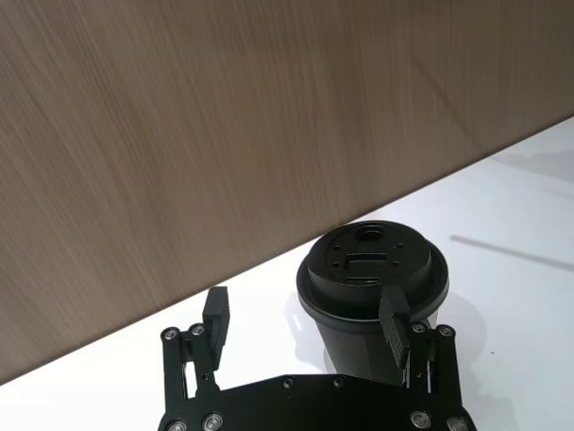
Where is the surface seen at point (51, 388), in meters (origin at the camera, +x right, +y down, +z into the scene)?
(-0.204, 0.150, 0.319)

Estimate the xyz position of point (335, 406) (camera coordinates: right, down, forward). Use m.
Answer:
(0.015, 0.059, 0.113)

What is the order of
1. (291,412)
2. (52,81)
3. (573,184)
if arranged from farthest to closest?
1. (573,184)
2. (52,81)
3. (291,412)

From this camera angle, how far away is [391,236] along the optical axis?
0.721 feet

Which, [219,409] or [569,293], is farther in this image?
[569,293]

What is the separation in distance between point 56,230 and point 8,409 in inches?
6.06

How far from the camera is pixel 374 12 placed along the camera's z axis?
14.40 inches

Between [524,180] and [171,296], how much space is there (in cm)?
43.4

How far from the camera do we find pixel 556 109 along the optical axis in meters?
0.557

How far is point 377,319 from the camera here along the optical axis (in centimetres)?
18.4

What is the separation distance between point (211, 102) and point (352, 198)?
20.1 cm

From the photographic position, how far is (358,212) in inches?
18.01

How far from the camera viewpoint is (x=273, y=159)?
1.248ft

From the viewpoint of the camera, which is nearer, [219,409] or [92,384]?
[219,409]

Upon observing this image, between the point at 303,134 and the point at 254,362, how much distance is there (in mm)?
224

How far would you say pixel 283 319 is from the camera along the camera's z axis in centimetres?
33.1

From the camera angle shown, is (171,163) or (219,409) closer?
(219,409)

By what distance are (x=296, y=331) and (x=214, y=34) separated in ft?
0.854

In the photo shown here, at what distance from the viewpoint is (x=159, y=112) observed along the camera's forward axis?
1.037ft

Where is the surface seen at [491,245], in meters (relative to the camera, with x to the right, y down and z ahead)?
(0.197, 0.029, 0.353)

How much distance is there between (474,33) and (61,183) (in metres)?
0.459

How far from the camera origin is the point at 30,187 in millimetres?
295

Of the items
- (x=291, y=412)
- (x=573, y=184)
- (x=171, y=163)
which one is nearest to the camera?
(x=291, y=412)
